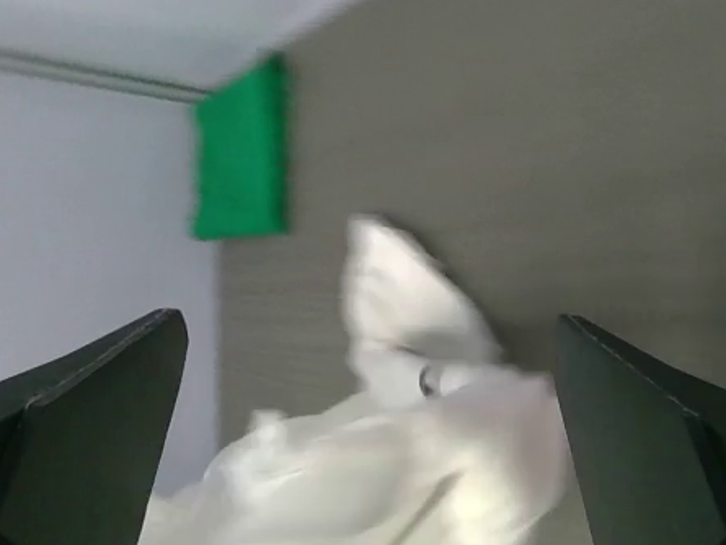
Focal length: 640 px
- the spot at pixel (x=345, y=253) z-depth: 65.0 centimetres
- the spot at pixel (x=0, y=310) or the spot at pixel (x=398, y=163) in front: the spot at pixel (x=398, y=163)
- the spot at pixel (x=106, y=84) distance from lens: 93.3 centimetres
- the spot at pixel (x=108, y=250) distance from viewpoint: 93.3 centimetres
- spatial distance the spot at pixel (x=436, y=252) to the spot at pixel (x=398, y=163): 9.3 centimetres
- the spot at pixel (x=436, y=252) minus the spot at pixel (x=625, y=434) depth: 44.1 centimetres
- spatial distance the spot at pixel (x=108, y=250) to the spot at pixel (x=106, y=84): 24.5 centimetres
